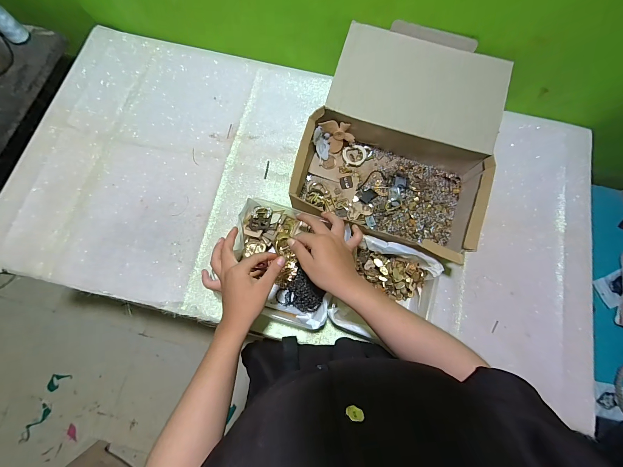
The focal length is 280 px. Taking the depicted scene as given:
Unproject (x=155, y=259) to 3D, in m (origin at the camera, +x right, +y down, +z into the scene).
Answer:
(-0.310, 0.051, 0.563)

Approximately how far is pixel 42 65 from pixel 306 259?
0.813m

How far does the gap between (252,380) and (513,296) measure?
0.513 m

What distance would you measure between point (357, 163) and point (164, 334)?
3.742 ft

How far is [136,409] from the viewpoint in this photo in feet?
3.780

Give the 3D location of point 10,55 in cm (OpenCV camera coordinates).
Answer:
(-69.2, -40.9, 65.3)

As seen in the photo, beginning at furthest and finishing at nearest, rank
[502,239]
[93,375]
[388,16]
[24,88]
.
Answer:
[93,375], [24,88], [502,239], [388,16]

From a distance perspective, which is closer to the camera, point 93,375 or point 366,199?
point 366,199

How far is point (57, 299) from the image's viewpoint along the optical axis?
1.257m

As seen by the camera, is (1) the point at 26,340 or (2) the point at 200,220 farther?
(1) the point at 26,340

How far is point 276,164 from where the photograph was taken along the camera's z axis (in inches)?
24.18

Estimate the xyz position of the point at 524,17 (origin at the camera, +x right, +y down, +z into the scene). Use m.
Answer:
(0.347, -0.351, 0.463)

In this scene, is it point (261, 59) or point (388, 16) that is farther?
point (261, 59)

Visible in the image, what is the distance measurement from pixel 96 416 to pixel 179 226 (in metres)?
1.082

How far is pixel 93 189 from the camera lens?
59.5 centimetres

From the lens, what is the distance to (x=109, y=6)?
626 millimetres

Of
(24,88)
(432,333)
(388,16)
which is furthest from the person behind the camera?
(24,88)

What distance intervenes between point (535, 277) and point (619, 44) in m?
0.412

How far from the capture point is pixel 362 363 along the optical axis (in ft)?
0.917

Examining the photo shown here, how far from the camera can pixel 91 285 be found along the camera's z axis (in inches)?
21.32

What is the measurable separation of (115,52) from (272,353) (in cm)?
76.1

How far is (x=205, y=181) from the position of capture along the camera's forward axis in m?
0.604

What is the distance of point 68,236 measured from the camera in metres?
0.572
